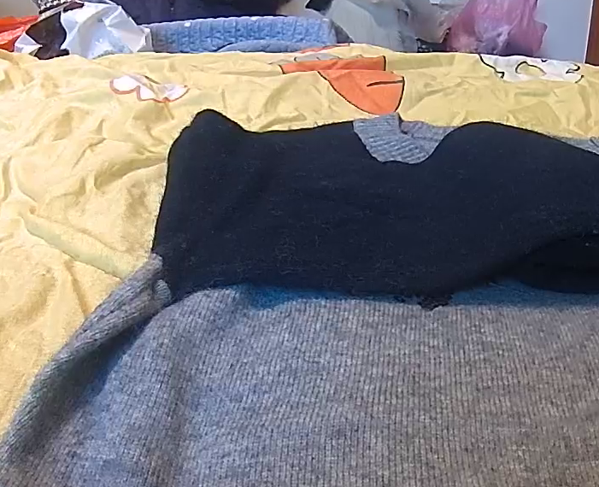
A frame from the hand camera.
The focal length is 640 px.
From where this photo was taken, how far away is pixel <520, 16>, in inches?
About 73.0 inches from the camera.
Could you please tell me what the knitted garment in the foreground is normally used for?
It is normally worn on the upper body to keep a person warm.
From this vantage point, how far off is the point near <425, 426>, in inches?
The point near <425, 426> sits about 6.6 inches away.
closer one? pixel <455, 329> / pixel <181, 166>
Pixel <455, 329> is nearer.
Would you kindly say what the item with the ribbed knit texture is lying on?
It is lying on a yellow patterned cloth that looks like a bed cover.
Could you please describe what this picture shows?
The picture shows grey and black knitwear spread on a yellow fabric with orange and white designs, with plastic bags and a light blue textured item in the background.
